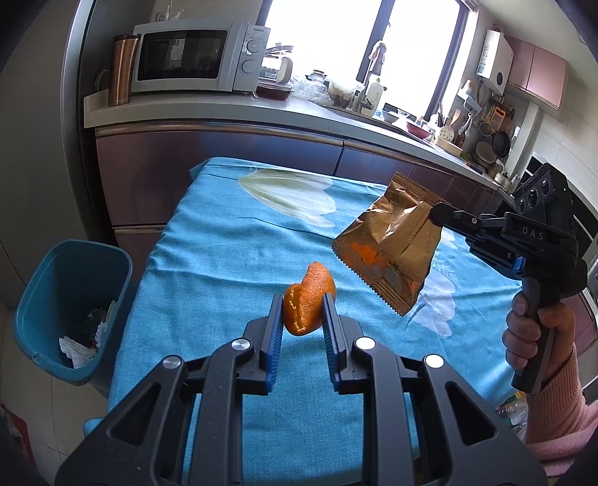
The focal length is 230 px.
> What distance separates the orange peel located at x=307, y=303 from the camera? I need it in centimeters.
12 cm
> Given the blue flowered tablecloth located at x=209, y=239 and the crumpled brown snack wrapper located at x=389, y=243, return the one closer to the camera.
The crumpled brown snack wrapper
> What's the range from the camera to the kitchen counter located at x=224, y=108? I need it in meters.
0.47 m
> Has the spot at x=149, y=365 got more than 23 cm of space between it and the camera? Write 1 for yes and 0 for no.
0
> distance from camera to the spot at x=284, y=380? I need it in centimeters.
15 cm
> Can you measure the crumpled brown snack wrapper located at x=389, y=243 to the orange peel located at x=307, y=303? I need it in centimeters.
8 cm
